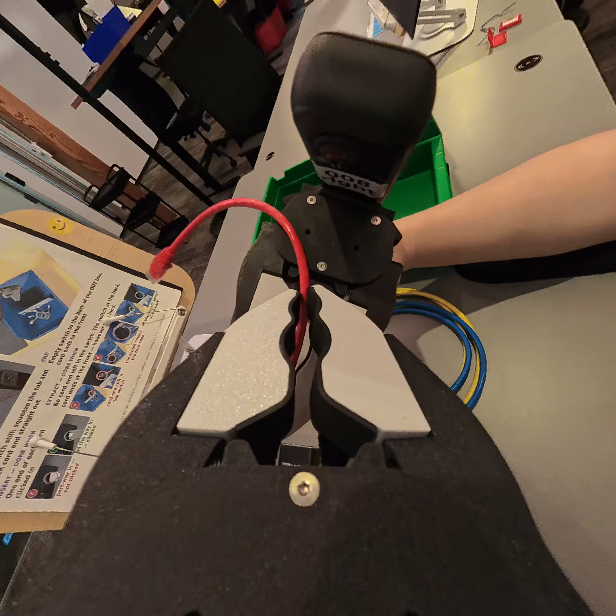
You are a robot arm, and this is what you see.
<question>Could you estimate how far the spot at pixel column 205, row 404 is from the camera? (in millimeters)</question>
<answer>Approx. 69 millimeters.</answer>
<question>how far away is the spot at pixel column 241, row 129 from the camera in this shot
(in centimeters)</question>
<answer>Approx. 122.0 centimeters.</answer>
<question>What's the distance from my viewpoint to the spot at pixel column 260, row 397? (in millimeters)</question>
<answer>Approx. 71 millimeters.</answer>
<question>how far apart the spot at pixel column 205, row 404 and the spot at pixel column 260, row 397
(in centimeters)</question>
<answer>Approx. 1.4 centimeters.</answer>
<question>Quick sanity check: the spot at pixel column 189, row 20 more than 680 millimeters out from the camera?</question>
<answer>Yes.</answer>
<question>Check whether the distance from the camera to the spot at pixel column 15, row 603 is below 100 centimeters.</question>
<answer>No.</answer>
